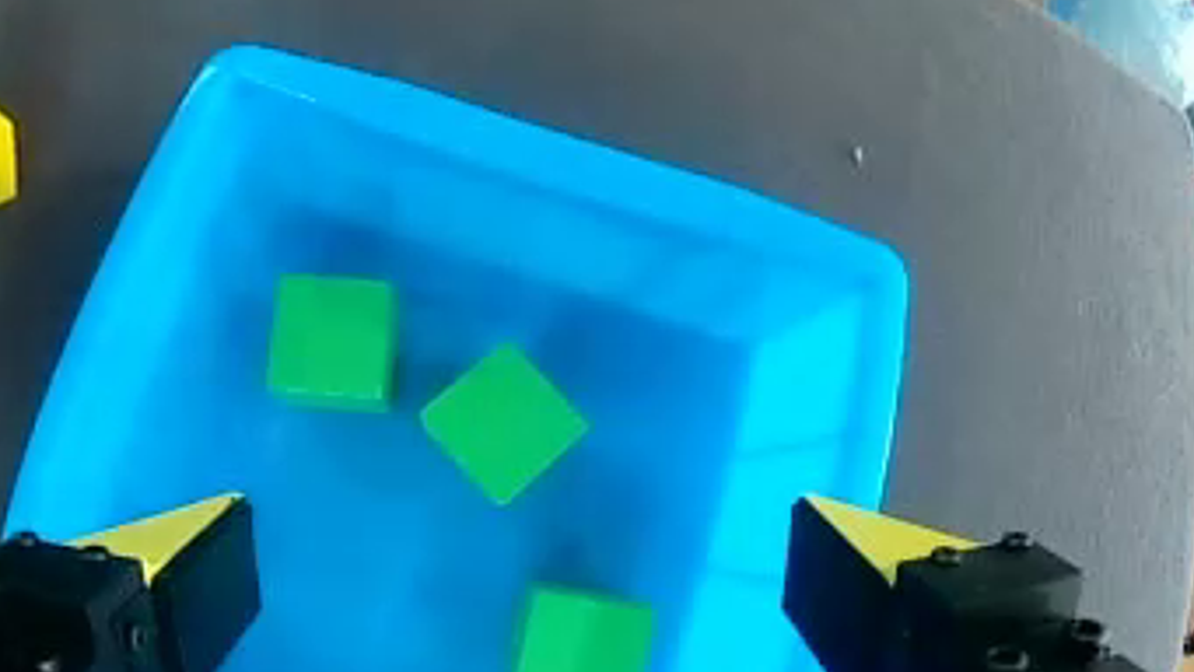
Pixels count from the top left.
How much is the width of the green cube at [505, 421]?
0.029 m
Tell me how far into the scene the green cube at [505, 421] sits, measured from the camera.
0.168 m
